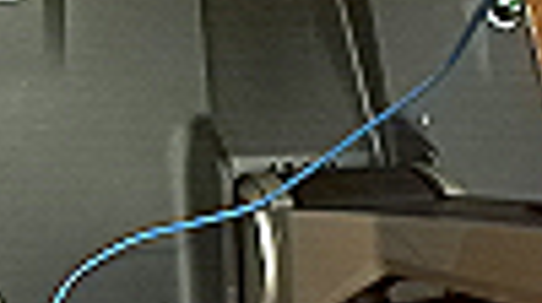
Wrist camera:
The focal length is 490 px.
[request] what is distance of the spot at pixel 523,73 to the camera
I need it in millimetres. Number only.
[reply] 601
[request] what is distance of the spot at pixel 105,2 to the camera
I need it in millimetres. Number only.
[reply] 418
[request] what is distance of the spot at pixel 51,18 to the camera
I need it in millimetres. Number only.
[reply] 397
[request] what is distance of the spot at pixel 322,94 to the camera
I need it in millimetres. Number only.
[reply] 525
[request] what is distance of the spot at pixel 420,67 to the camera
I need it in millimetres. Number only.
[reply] 542
